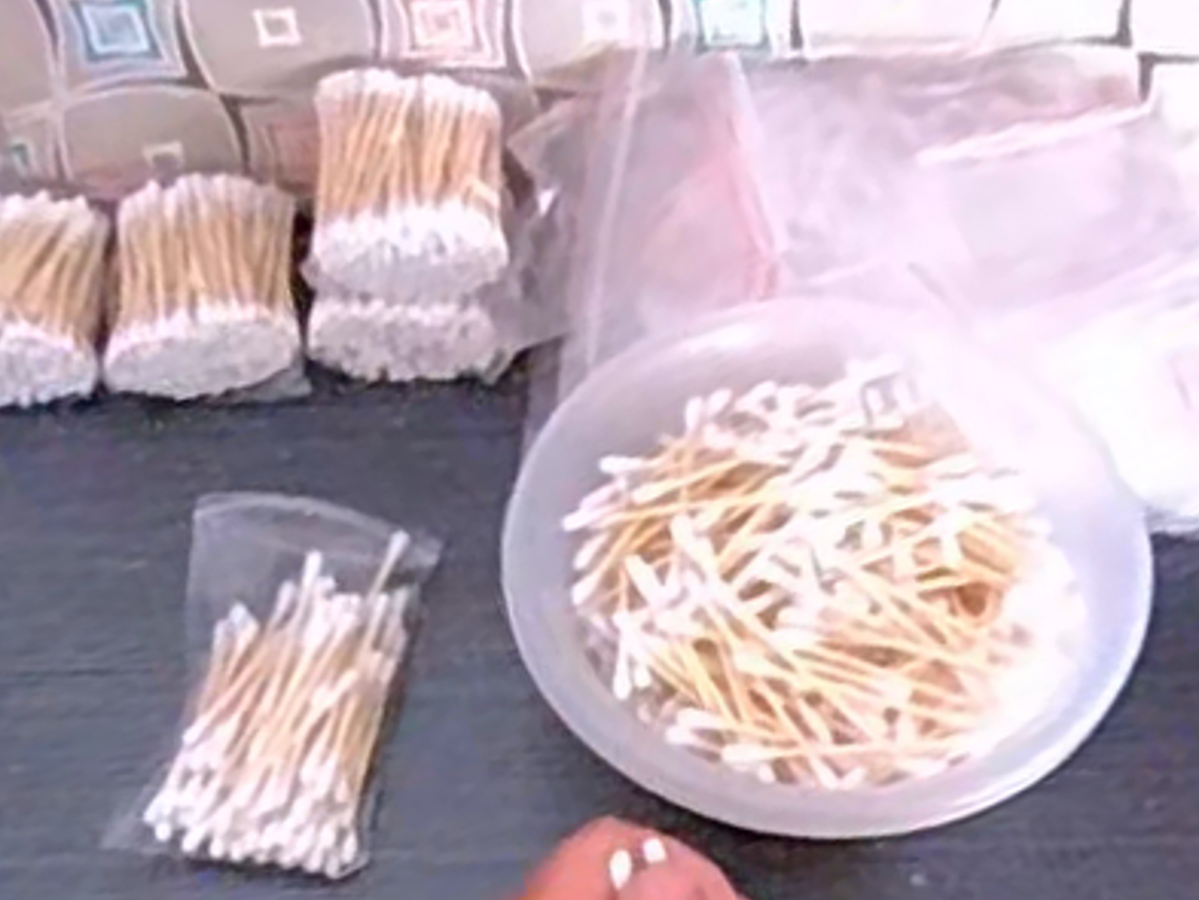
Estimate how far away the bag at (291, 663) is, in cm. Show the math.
Edges: (318, 500), (230, 867)
Physical size ≈ 11.1 cm
Size in the image = √((318 - 230)² + (867 - 500)²) = 377 px
Focal length ≈ 1820 px
Distance from the camera = focal length · physical size / size in the image = 1820 · 11.1 / 377 = 53.6 cm
